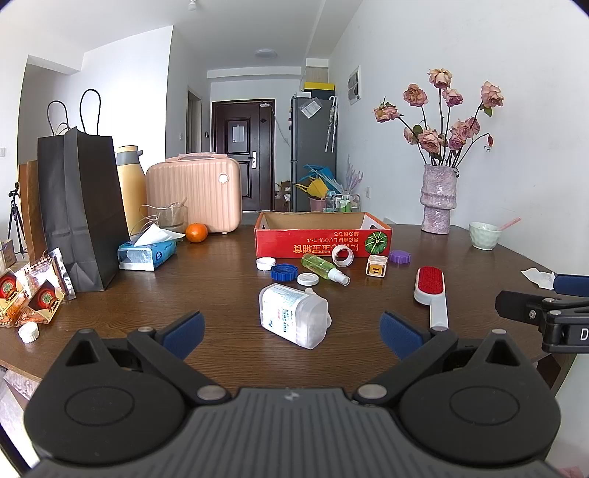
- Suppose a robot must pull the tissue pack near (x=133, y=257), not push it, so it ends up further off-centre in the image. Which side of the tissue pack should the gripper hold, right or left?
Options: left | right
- left
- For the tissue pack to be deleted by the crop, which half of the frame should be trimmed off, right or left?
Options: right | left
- left
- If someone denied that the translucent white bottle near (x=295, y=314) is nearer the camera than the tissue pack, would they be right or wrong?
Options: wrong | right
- wrong
